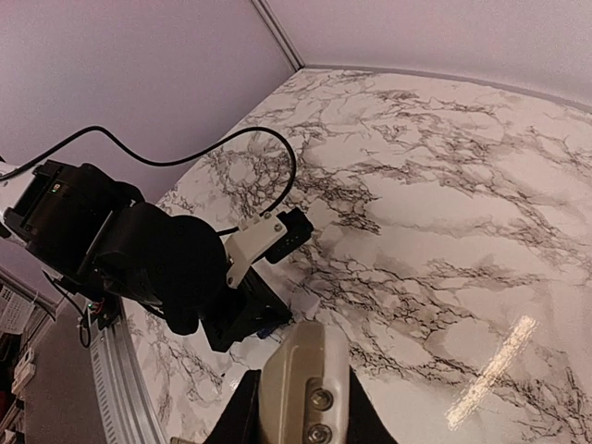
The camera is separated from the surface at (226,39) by 0.752m.
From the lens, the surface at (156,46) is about 0.659m away.
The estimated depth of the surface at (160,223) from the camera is 0.179m.
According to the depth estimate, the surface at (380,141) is 0.467m from the camera.
